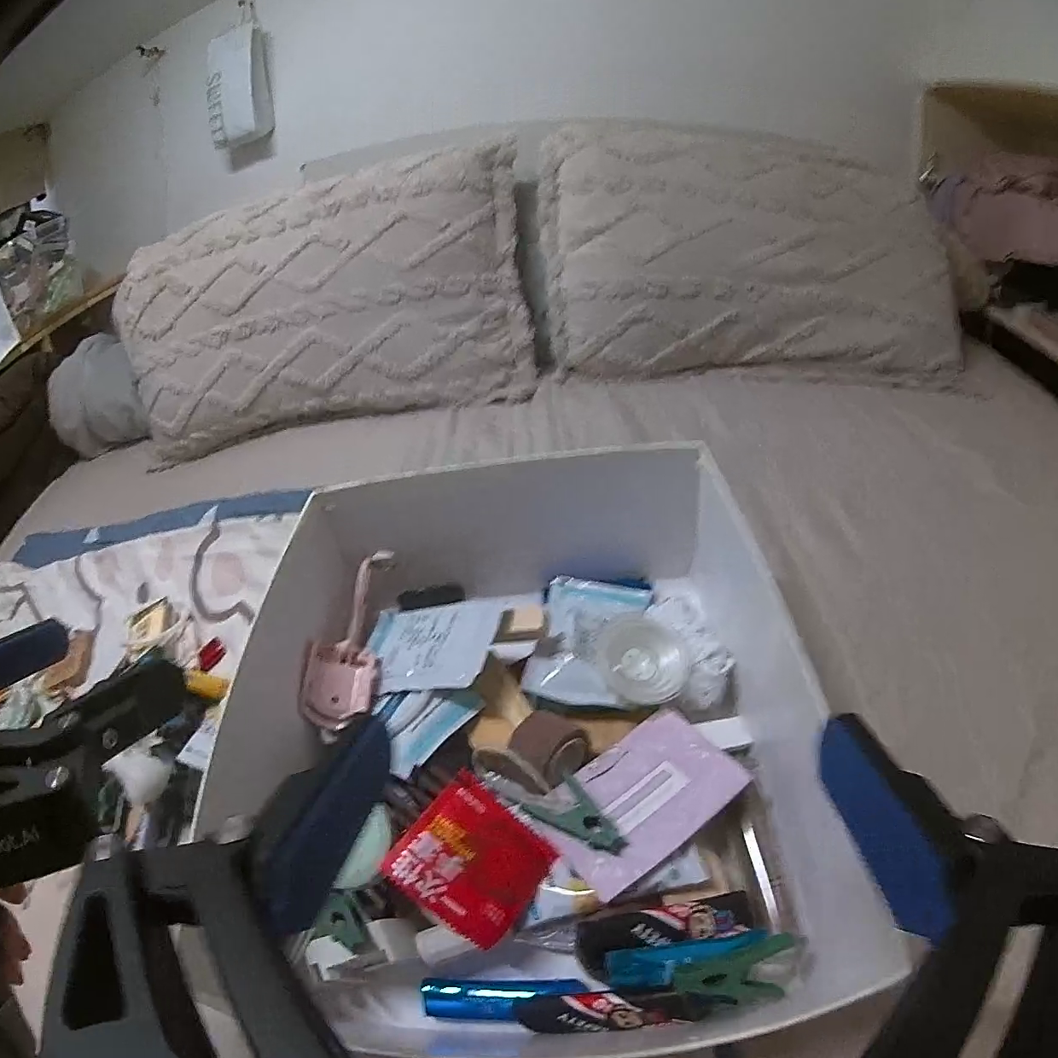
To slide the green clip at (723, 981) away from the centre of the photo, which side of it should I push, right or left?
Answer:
left
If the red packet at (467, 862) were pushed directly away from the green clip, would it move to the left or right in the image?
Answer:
left
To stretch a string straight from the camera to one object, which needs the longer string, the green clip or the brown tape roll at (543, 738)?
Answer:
the brown tape roll
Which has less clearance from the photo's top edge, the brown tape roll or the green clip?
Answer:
the brown tape roll
